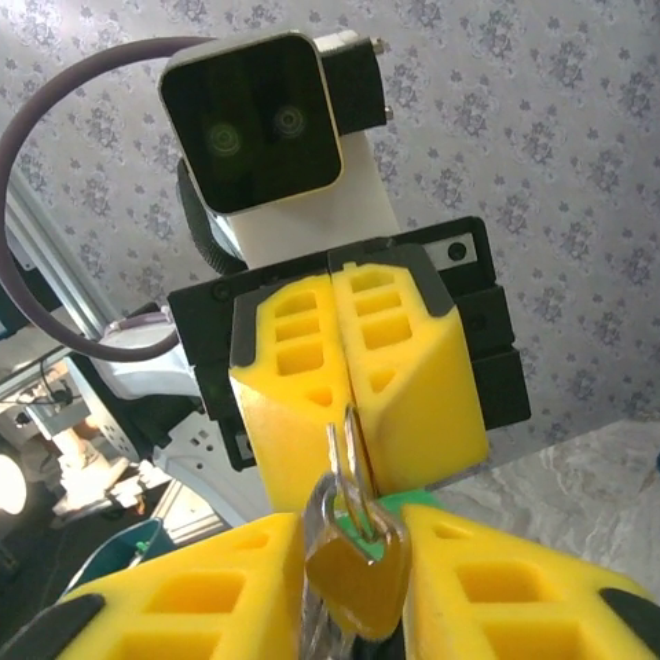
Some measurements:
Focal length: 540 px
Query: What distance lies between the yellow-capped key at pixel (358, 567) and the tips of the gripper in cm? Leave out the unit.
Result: 1.1
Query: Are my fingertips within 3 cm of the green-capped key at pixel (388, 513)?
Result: Yep.
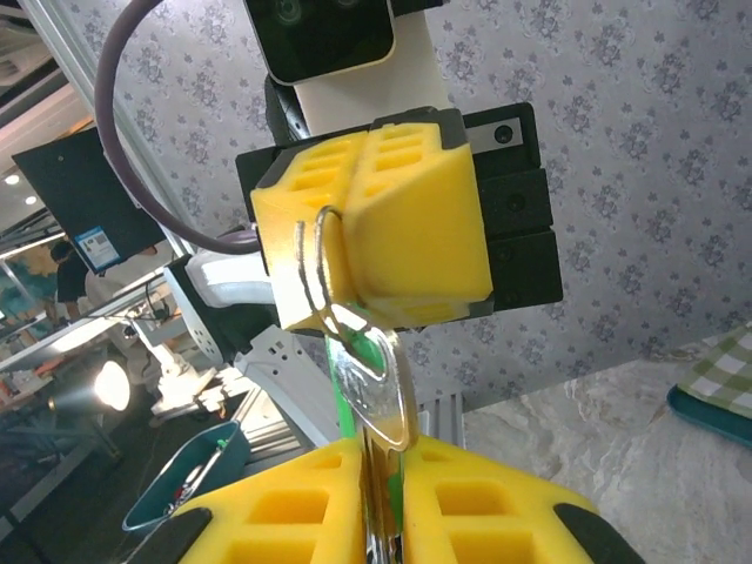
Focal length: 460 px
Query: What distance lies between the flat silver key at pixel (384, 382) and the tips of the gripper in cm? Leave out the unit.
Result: 2.3
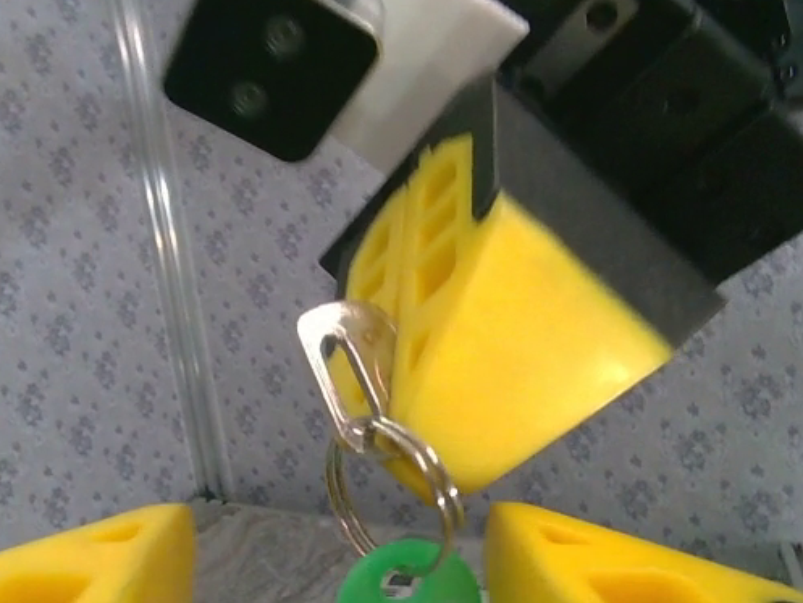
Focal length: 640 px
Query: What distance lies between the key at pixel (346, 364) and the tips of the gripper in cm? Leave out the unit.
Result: 2.6
